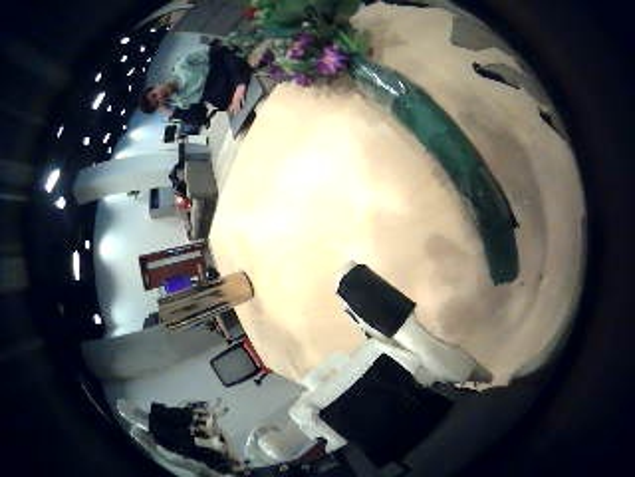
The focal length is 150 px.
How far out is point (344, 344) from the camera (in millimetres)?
240

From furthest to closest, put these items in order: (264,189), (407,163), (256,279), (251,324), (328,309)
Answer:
(251,324) > (256,279) > (264,189) > (328,309) > (407,163)

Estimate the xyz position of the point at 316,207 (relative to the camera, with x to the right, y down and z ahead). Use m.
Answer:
(0.005, -0.042, 0.230)

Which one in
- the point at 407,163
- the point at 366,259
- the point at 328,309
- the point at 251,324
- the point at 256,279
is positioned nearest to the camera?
the point at 407,163

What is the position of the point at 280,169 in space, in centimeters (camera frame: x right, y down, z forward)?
(-6.2, -12.3, 26.8)

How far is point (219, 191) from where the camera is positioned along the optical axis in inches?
94.56

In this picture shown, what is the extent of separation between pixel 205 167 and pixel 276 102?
317.3cm

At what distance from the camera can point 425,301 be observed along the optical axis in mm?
145

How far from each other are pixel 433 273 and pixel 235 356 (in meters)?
2.219

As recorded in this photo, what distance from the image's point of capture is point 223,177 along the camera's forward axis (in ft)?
7.126

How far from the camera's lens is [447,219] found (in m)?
0.122

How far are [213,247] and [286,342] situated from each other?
604mm

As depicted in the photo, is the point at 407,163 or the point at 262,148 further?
the point at 262,148

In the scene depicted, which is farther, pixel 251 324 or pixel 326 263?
pixel 251 324

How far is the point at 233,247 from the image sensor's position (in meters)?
0.491

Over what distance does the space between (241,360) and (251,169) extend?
2.145 metres

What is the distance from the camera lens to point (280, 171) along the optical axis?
0.880ft

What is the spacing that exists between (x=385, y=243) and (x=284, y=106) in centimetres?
30.5

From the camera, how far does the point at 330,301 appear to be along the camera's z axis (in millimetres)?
243

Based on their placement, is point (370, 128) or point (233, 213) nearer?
point (370, 128)

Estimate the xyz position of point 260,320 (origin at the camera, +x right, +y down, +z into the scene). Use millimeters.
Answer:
(-182, 299, 461)

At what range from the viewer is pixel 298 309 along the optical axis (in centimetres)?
30.5

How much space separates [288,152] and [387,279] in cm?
25.8
